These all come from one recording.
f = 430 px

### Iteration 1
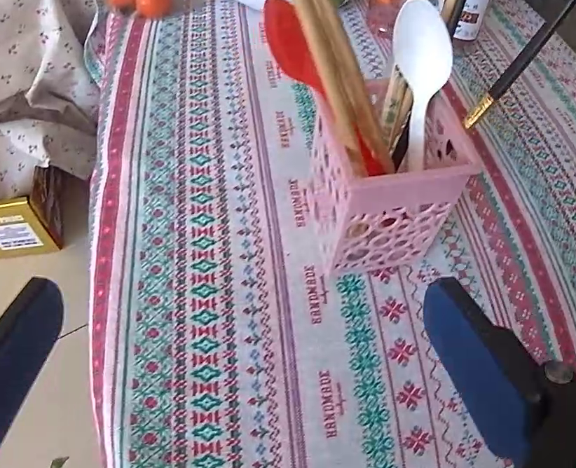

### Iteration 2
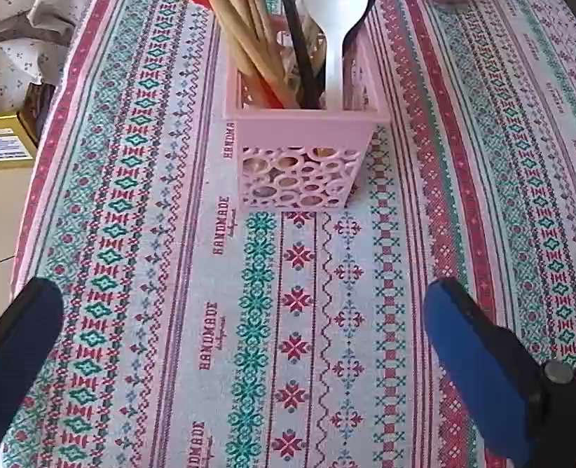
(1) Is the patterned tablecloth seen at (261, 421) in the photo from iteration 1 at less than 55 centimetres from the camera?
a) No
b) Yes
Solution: b
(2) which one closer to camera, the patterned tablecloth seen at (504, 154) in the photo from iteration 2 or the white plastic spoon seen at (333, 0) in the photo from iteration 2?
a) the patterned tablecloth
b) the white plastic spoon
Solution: b
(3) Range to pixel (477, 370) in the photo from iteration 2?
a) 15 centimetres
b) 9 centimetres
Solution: b
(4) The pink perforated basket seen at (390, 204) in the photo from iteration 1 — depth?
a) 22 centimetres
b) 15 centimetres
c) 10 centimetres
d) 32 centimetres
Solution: a
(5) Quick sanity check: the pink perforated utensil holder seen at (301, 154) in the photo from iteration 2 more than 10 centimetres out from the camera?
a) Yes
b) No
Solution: a
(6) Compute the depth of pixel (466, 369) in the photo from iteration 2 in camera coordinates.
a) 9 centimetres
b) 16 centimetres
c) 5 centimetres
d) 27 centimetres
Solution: a
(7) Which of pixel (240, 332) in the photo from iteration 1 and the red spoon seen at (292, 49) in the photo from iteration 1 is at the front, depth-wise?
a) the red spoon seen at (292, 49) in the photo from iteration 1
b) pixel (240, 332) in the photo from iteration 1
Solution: a
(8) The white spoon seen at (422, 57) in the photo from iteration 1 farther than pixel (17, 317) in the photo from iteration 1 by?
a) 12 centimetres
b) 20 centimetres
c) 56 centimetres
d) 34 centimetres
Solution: a
